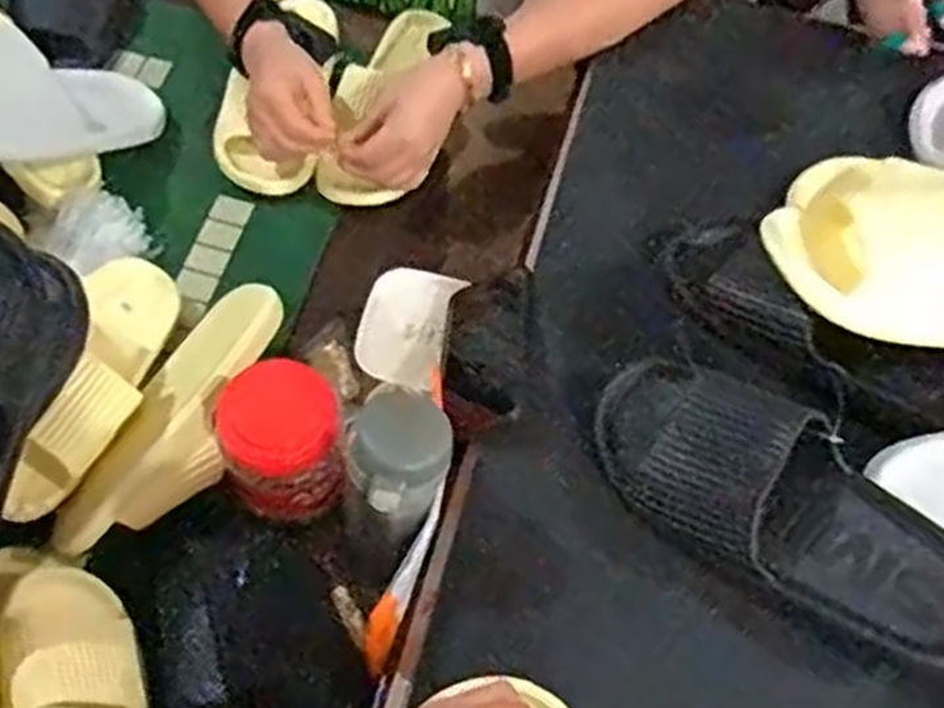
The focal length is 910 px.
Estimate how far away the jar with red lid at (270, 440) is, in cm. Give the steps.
Edge pixels: (280, 357), (281, 522)
Actual size ≈ 12.6 cm
Size in pixels = √((281 - 280)² + (522 - 357)²) = 165 px
Distance = focal length × actual size / size in pixels = 910 × 12.6 / 165 = 69.5 cm
